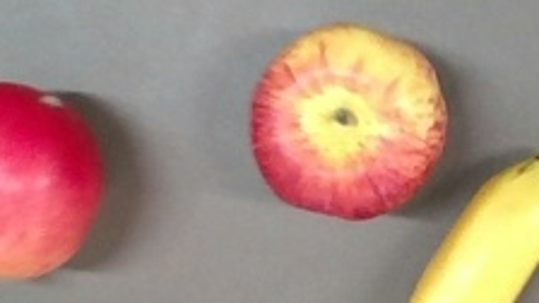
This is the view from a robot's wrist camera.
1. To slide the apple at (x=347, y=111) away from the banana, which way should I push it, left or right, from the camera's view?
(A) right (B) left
(B)
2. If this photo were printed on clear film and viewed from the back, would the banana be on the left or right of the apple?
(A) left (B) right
(A)
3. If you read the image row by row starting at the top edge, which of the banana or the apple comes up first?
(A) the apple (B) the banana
(A)
